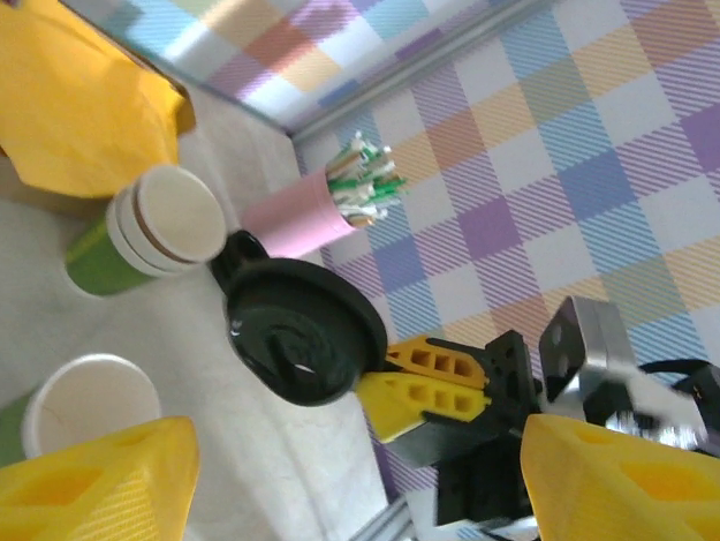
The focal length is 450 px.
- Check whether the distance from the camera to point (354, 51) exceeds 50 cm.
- yes
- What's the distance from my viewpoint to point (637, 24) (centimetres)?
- 69 cm
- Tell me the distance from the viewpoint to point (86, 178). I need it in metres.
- 0.40 m
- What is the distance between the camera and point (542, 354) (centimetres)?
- 25 cm
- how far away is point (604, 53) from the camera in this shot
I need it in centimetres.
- 71 cm
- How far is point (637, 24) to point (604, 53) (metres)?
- 0.06 m
